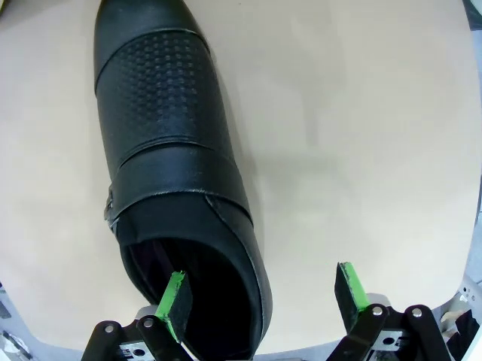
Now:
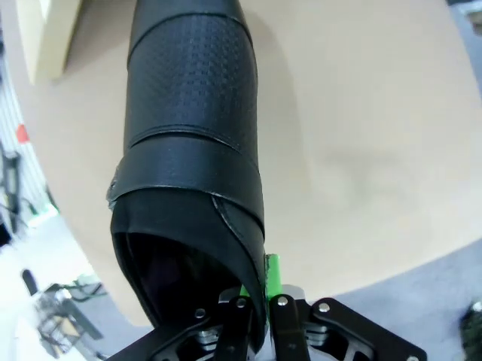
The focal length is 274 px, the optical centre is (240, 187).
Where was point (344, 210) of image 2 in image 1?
[310, 269]
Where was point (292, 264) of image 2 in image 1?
hidden
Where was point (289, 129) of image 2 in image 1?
[268, 163]
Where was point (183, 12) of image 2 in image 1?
moved
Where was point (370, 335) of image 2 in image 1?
on the gripper
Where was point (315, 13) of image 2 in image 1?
[340, 21]
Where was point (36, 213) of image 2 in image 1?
out of view
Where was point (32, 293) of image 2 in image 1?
out of view
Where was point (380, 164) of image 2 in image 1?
[365, 224]
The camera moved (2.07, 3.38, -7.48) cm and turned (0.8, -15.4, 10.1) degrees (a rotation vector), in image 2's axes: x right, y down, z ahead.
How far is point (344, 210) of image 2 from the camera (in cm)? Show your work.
In image 1: (310, 269)
Lens distortion: too large to triangulate
Depth by eye ≈ 27.6 cm
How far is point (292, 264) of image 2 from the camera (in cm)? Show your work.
In image 1: hidden, so can't triangulate
Depth by eye ≈ 31.0 cm
